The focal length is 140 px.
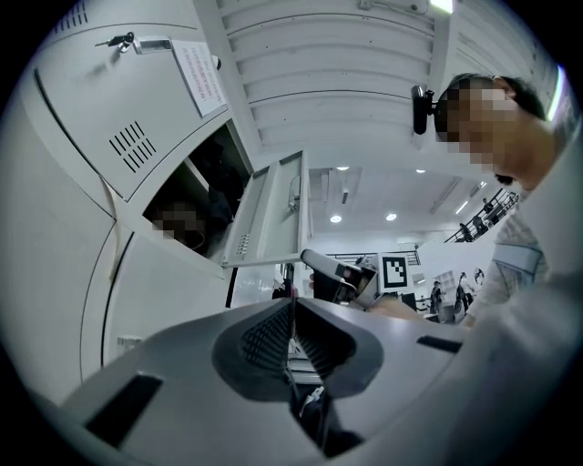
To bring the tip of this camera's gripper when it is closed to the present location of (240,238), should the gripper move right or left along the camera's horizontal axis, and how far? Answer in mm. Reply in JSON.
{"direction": "left", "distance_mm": 164}

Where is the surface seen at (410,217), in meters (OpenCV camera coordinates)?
(5.314, -0.688, 5.115)

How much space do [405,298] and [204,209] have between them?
3237 millimetres

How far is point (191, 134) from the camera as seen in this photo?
0.741 ft

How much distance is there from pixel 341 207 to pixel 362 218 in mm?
1178

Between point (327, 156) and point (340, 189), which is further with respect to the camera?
point (340, 189)

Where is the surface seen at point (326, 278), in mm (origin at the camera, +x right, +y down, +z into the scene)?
(64, 89, 255)

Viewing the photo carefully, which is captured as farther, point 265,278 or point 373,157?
point 373,157

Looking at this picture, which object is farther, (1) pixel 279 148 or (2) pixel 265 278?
(1) pixel 279 148

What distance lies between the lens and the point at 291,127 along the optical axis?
1.268 m

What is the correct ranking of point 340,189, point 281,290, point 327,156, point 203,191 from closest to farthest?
1. point 203,191
2. point 327,156
3. point 281,290
4. point 340,189

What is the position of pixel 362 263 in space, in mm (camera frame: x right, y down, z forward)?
(131, 58, 242)

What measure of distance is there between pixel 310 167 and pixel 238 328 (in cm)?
157.7

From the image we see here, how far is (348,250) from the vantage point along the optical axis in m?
6.151

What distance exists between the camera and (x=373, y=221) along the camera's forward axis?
565.8 centimetres

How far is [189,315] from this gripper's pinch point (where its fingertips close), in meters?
0.275

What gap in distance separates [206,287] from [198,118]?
40.7cm

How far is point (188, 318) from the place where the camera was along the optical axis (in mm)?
214

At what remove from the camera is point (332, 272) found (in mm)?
217

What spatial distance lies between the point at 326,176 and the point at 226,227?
4.494m

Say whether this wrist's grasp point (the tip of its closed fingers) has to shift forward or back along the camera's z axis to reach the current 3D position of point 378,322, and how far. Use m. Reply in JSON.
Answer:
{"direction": "back", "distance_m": 0.048}

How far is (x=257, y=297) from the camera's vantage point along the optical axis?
0.613 meters

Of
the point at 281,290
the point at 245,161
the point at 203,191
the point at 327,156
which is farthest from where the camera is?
the point at 281,290

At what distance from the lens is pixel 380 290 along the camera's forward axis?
184mm

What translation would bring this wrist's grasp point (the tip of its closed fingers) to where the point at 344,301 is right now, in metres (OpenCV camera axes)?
(0.085, 0.071, 0.114)

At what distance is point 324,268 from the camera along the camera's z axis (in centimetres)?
22.4

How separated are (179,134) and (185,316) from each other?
1.219 ft
